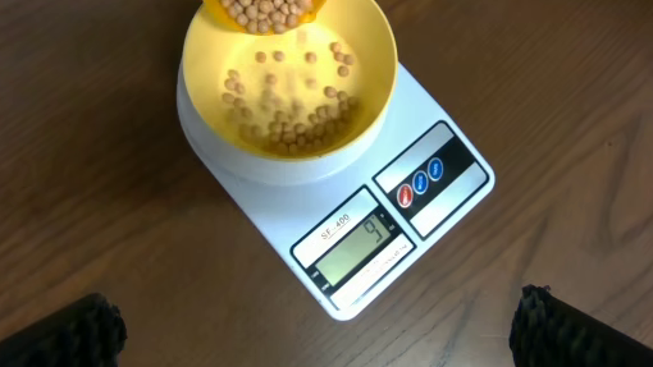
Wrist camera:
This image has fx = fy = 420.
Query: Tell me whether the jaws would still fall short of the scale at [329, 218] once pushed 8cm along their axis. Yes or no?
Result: yes
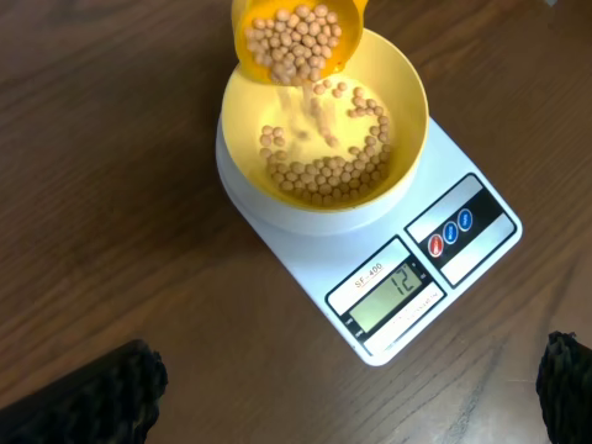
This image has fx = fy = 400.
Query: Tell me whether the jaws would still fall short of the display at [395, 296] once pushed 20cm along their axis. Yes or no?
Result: no
